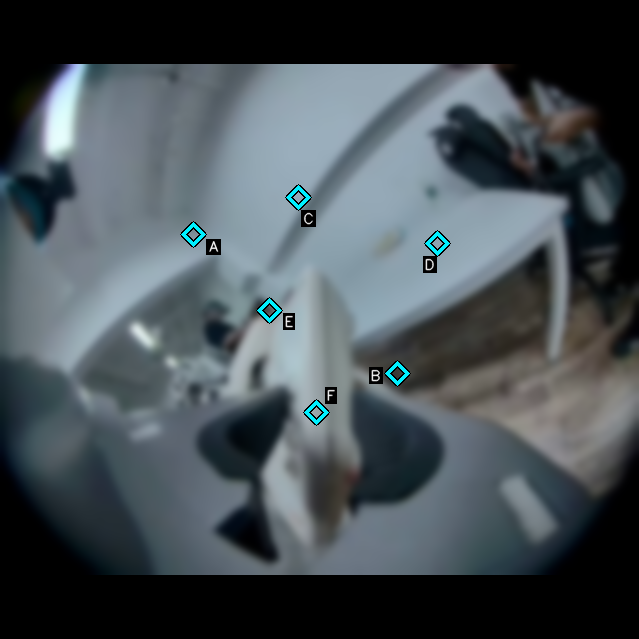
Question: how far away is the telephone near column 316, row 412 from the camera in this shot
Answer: The camera is 0.090 m from the telephone near column 316, row 412.

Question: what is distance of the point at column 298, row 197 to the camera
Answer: Roughly 1.095 m.

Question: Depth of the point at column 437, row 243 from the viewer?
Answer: It's 0.456 m away.

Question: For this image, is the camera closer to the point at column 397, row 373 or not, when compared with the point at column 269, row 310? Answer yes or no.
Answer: Yes.

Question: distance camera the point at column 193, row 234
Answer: The point at column 193, row 234 sits about 1.488 m away.

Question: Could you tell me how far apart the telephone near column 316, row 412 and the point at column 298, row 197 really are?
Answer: Roughly 1.490 m in a straight line.

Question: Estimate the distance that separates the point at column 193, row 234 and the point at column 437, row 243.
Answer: About 2.465 m, straight-line.

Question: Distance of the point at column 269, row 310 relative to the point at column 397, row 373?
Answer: approx 2.121 m

